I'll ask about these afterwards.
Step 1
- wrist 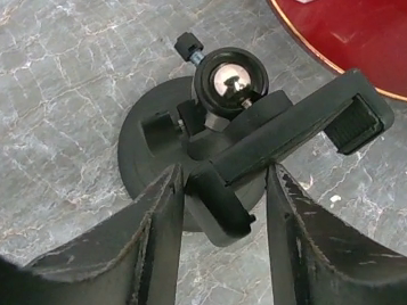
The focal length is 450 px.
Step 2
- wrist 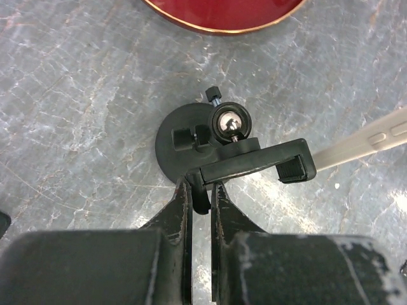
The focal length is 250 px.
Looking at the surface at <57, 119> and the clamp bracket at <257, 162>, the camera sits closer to the clamp bracket at <257, 162>.
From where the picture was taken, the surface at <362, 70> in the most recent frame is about 14 in away.
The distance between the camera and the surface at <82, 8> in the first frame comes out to 13 in.
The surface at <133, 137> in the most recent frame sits 12 in from the camera.
